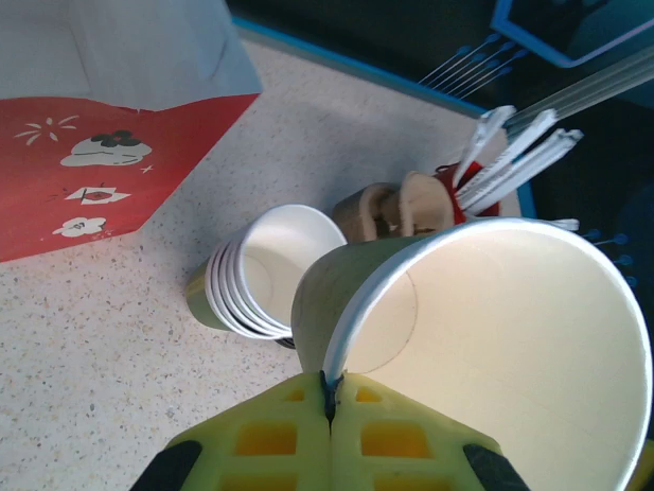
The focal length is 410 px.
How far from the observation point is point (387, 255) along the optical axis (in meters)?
0.09

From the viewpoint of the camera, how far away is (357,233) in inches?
16.89

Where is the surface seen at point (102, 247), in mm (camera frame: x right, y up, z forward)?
(-202, -2, 367)

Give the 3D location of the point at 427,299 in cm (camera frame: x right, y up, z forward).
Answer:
(4.4, -2.4, 18.1)

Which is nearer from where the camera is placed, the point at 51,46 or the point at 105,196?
the point at 105,196

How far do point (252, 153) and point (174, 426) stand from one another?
0.969 ft

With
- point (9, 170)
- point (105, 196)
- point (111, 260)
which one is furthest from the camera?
point (111, 260)

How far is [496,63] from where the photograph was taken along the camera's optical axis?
667mm

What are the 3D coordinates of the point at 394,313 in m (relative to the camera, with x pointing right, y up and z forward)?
(0.031, -0.031, 0.189)

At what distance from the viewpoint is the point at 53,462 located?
0.32 m

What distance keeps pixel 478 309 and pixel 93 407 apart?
1.081ft

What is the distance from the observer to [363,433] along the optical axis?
0.224 feet

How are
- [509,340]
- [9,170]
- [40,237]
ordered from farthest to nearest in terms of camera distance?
[40,237], [9,170], [509,340]

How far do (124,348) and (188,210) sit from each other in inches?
5.66

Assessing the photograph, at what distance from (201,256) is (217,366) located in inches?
4.34

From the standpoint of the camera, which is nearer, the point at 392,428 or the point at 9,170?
the point at 392,428

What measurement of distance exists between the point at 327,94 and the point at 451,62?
0.773 feet

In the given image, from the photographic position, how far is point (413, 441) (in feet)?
0.23

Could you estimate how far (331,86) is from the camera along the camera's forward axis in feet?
1.88

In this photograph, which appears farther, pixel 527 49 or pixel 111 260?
pixel 527 49

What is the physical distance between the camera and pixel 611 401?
11.1 cm

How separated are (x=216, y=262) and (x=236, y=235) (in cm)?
3.0

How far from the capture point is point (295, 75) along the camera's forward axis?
1.768ft
